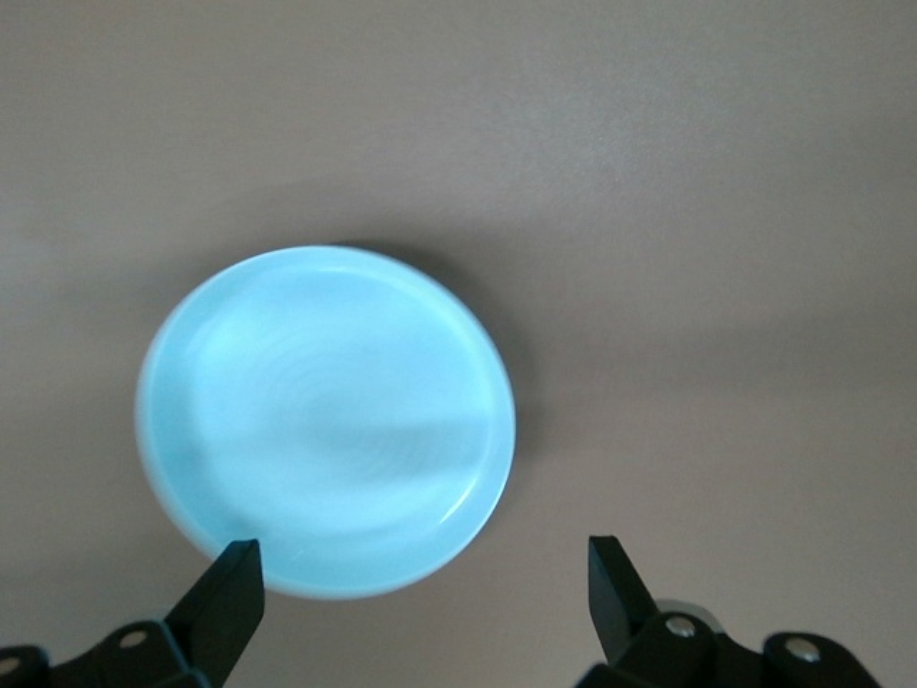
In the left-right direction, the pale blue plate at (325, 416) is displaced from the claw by 60 millimeters to the left.
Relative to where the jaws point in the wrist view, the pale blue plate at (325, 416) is 7 millimeters up.
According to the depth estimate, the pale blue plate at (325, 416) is 294 millimeters from the camera.
